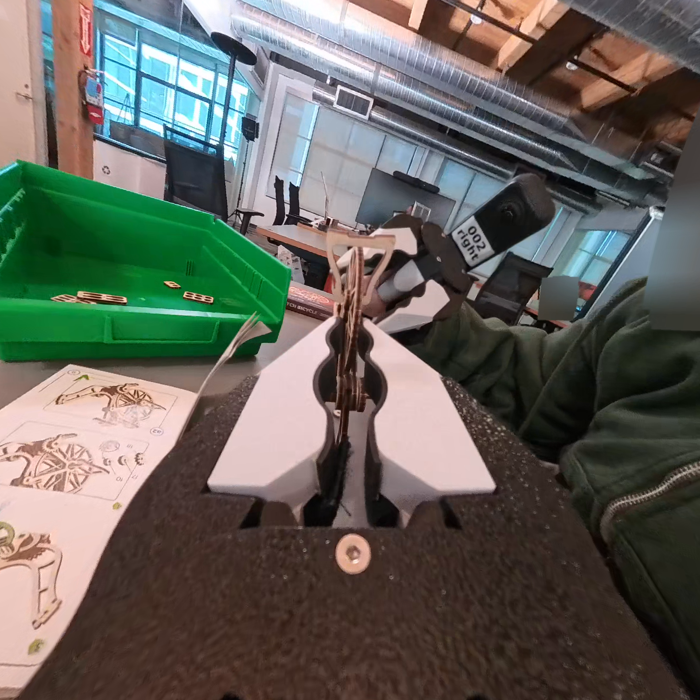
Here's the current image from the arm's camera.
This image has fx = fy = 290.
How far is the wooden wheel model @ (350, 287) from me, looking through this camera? That's 13.3 centimeters.
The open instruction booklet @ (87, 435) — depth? Approximately 16.7 centimeters.
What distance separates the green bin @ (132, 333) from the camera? The camera is 22.5 centimeters from the green bin @ (132, 333).
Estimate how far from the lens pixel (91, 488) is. 14.6 centimeters, roughly.
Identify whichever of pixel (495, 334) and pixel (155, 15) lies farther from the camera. Pixel (155, 15) is further.
